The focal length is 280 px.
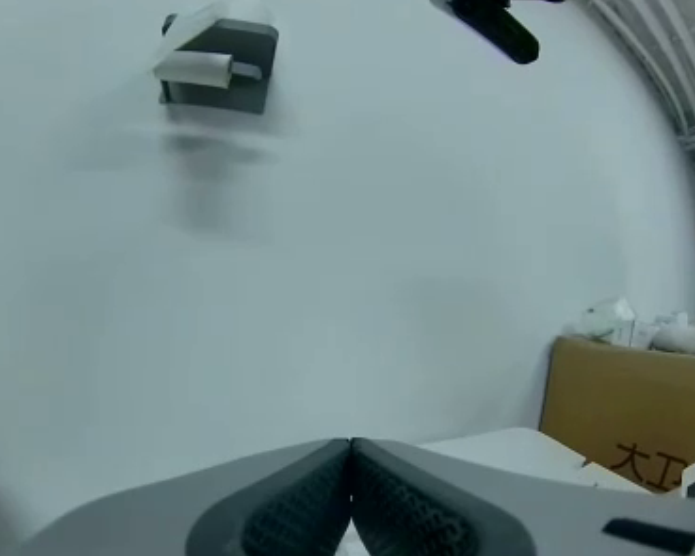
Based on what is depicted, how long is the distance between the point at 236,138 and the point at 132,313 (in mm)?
319

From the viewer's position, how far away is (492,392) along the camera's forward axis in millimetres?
572

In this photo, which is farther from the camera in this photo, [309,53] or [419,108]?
[419,108]

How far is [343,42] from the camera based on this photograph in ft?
1.602

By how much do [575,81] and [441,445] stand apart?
1.233 m

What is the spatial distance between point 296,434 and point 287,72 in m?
0.637

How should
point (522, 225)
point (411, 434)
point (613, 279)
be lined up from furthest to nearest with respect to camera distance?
point (613, 279)
point (522, 225)
point (411, 434)

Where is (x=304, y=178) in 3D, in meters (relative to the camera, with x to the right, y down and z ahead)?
(-0.071, -0.166, 0.459)

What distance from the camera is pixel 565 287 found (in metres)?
0.662

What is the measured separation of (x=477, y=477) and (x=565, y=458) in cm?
44.9

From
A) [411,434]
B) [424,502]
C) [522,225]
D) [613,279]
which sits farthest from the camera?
[613,279]

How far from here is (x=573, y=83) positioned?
2.430ft

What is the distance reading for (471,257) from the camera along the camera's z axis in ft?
1.824

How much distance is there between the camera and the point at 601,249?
28.83 inches

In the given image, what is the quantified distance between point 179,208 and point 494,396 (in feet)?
2.382

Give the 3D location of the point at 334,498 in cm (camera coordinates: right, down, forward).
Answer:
(-0.5, 8.1, 8.7)

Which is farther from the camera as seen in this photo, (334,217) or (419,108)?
(419,108)

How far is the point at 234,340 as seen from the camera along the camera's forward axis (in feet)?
1.367

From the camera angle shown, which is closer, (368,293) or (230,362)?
(230,362)

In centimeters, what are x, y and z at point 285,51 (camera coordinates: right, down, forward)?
(-11.5, -42.2, 45.4)

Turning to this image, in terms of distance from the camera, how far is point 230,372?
1.354ft

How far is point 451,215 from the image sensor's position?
1.781 ft
